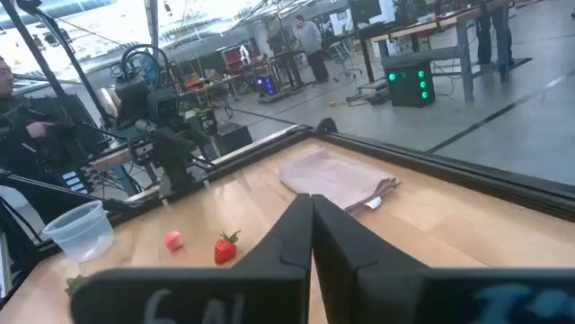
Q: Robot, is the red strawberry near (x=225, y=251) under 10cm from your finger tips?
[A] Yes
[B] No
A: [B]
